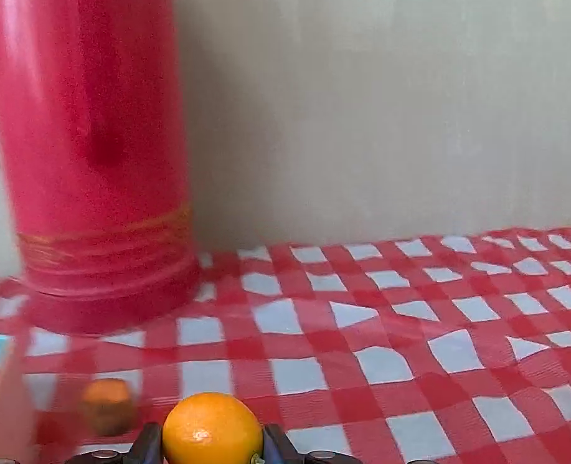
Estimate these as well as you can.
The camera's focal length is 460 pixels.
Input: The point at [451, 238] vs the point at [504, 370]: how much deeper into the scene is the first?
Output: The point at [451, 238] sits deeper in the scene than the point at [504, 370], by 21.5 cm.
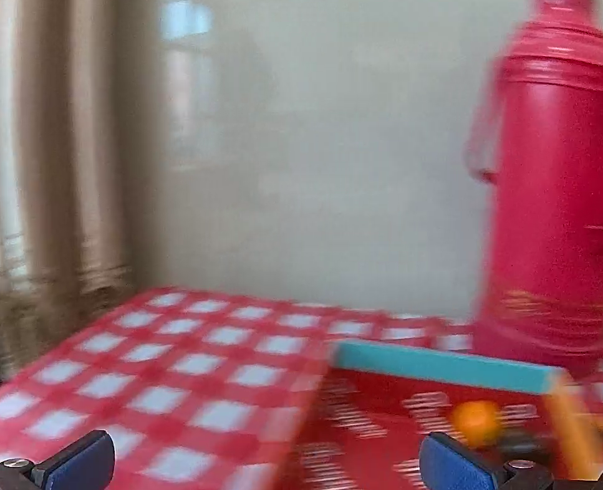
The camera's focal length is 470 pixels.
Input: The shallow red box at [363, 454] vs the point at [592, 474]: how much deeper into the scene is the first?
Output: The shallow red box at [363, 454] sits deeper in the scene than the point at [592, 474], by 9.6 cm.
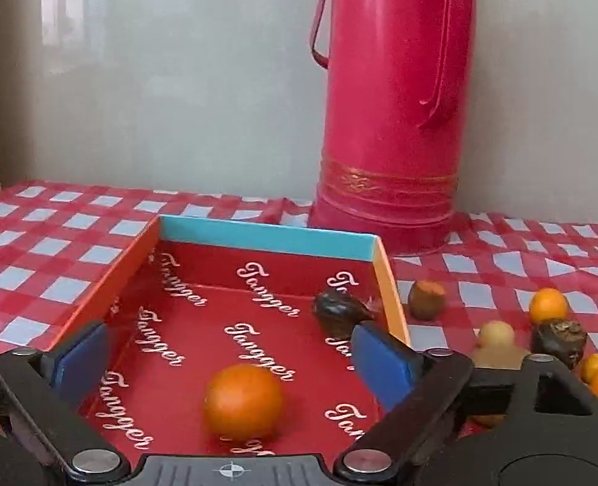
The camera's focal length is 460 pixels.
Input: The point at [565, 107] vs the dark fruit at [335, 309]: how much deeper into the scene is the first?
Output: The point at [565, 107] sits deeper in the scene than the dark fruit at [335, 309], by 22.0 cm.
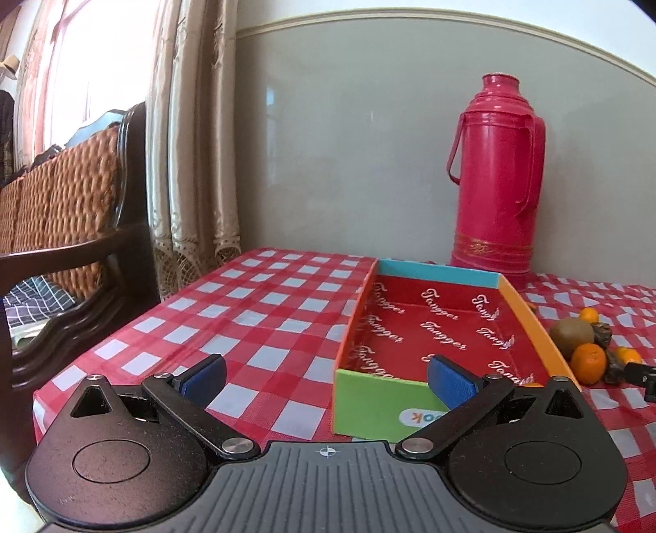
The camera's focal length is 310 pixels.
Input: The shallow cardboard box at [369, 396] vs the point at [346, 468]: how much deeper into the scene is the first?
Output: The shallow cardboard box at [369, 396] sits deeper in the scene than the point at [346, 468], by 11.7 cm.
